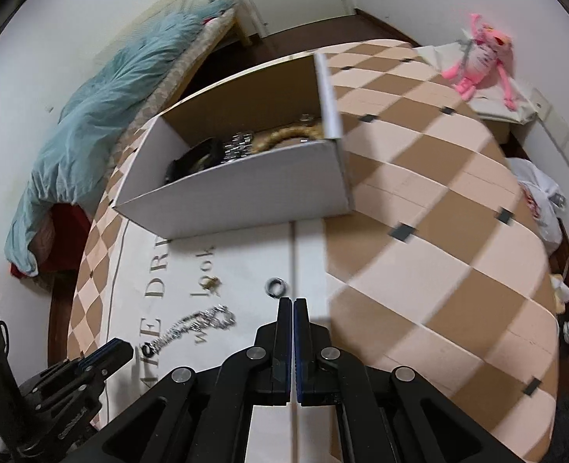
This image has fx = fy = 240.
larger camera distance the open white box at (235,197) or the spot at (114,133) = The spot at (114,133)
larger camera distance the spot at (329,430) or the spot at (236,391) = The spot at (329,430)
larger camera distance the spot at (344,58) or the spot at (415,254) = The spot at (344,58)
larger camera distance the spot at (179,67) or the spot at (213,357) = The spot at (179,67)
